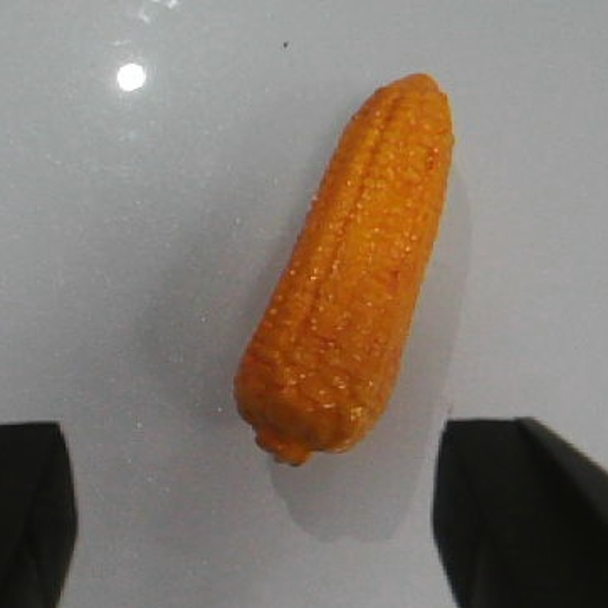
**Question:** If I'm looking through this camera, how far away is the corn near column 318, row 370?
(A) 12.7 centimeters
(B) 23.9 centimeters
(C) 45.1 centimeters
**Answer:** B

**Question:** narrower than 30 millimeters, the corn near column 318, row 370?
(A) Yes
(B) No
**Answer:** B

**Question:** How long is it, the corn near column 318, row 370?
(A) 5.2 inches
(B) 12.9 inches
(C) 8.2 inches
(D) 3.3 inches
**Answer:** A

